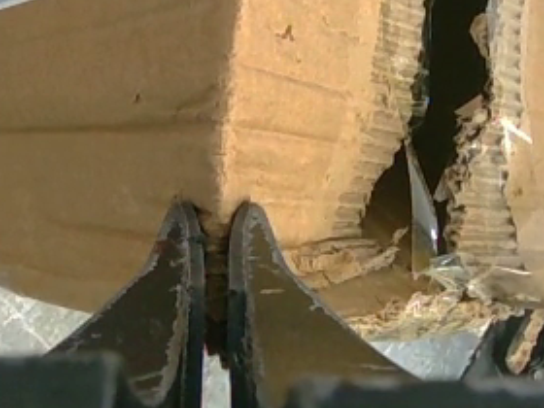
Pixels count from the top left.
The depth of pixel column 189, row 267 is 112 mm.
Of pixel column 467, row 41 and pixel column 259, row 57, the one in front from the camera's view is pixel column 259, row 57.
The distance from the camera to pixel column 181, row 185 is 138 mm.
